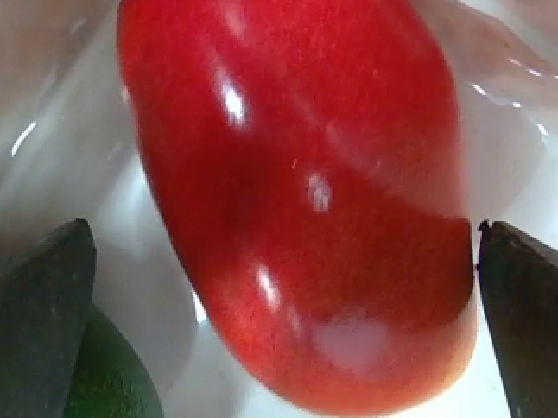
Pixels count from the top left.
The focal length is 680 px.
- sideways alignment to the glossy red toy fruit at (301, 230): 4 mm to the right
